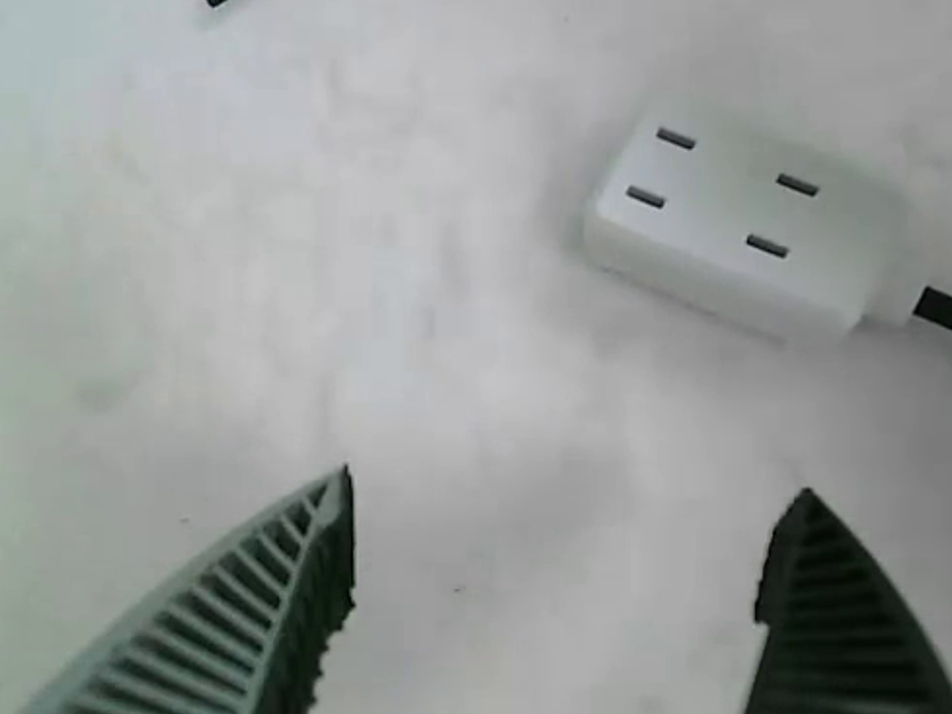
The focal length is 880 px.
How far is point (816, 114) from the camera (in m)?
0.168
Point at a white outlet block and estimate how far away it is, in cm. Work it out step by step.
Pixel: (746, 227)
Opposite edges: (608, 167), (921, 293)
Size in pixels = √((921 - 608)² + (293 - 167)²) = 337 px
Physical size ≈ 5.9 cm
Depth = focal length · physical size / size in pixels = 880 · 5.9 / 337 = 15.4 cm
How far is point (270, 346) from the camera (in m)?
0.184
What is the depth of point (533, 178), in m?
0.179
